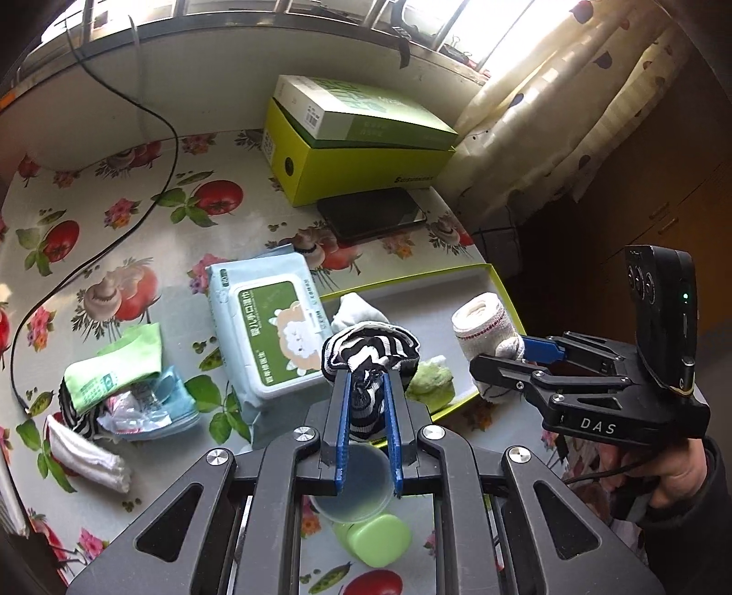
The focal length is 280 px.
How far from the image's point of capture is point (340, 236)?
0.346 m

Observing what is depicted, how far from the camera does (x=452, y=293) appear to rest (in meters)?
0.379

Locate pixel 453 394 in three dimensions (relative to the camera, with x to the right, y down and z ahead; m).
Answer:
(0.095, 0.094, 0.280)

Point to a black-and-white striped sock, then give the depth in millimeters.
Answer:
(370, 350), 136 millimeters

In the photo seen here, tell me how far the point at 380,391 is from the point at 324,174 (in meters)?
0.290

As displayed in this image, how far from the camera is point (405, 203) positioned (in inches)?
16.47

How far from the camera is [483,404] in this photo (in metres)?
0.328

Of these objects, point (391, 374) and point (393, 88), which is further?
point (393, 88)

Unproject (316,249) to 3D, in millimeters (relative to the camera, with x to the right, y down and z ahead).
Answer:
(-58, -70, 334)

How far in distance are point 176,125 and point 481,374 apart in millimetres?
502

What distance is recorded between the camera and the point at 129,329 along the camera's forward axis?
0.209 meters

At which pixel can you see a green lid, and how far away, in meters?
(379, 540), 0.166 meters

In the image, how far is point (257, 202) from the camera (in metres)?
0.331

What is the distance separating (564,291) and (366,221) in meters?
0.883

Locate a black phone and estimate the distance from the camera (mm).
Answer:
(370, 213), 381 mm

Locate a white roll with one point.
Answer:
(87, 455)

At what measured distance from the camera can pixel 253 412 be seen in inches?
7.43

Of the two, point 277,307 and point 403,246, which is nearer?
point 277,307

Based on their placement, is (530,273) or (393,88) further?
(530,273)

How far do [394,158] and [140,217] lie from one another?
35.1 centimetres

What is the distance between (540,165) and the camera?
0.435 m

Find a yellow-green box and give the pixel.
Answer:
[361, 146]

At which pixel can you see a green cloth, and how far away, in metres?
[433,380], 0.268 metres
